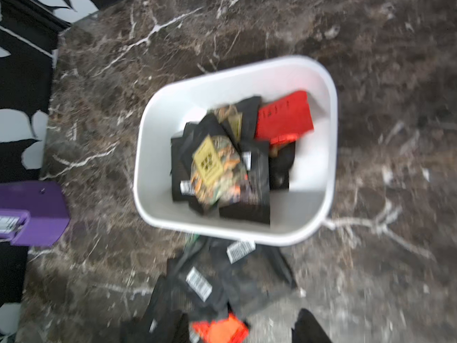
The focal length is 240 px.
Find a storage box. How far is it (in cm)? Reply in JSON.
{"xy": [180, 104], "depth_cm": 32.1}
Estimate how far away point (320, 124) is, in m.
0.264
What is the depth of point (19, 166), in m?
0.557
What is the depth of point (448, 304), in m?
0.202
